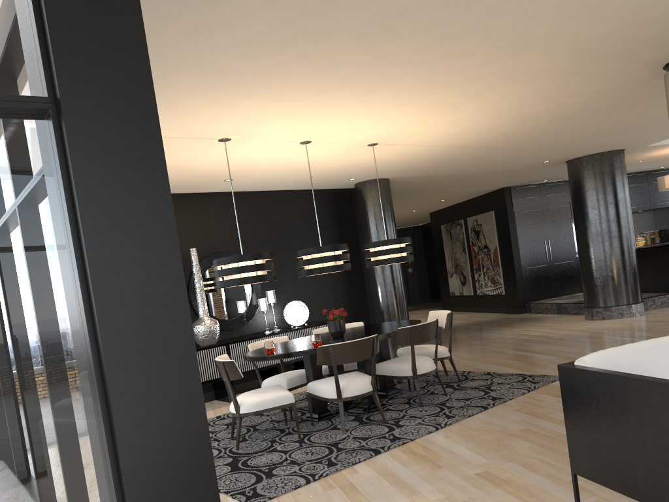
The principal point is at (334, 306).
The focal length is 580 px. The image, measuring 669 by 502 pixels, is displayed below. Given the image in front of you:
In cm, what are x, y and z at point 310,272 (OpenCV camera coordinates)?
(-24, -32, 557)

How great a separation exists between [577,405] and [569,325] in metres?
7.29

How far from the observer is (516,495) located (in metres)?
3.25

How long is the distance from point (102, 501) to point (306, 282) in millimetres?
6787

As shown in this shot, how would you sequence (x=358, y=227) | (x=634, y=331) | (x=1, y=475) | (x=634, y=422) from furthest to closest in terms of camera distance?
(x=358, y=227) > (x=634, y=331) > (x=634, y=422) > (x=1, y=475)

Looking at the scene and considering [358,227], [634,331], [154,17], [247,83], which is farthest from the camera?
[358,227]

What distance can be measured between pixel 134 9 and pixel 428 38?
2.17m

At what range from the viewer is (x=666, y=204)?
43.9ft

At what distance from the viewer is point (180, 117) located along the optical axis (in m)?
4.38

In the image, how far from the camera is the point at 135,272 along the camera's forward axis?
1864 millimetres

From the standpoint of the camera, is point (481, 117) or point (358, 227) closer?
point (481, 117)

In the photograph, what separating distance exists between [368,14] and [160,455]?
2.51 metres

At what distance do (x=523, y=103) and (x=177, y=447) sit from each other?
4896mm

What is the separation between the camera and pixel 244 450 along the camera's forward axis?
4927mm

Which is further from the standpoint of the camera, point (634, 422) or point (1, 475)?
point (634, 422)

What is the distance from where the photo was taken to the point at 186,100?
4.04 m

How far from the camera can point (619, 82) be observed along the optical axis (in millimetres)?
5230

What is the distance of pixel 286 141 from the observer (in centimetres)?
560

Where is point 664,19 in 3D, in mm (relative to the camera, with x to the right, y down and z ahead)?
(2189, -1905, 3830)

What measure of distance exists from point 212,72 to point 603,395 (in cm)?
289

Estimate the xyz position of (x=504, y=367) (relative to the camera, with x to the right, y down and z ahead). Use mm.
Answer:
(2042, 731, 6946)

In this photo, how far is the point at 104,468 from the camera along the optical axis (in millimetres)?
1894

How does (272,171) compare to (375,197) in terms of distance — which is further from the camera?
(375,197)
